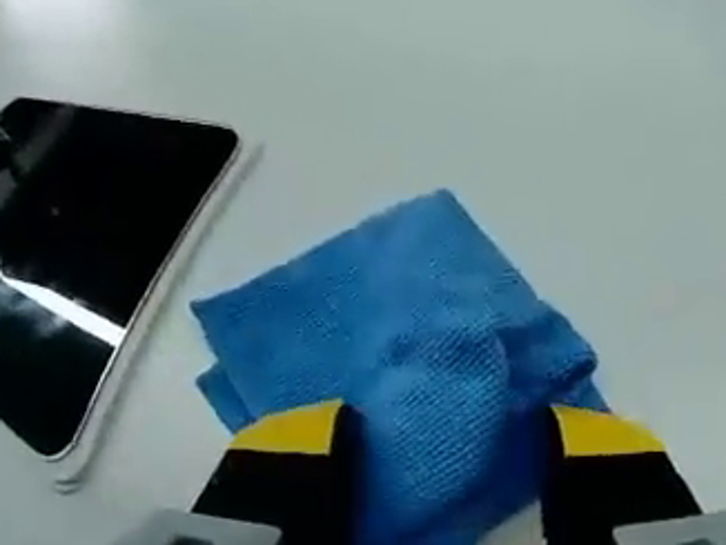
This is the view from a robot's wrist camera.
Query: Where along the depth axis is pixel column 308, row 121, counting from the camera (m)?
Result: 0.209m
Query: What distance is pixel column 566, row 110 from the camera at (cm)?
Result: 20.0cm
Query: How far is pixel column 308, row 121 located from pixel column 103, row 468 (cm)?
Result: 16.9cm
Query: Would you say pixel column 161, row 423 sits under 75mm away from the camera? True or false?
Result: false
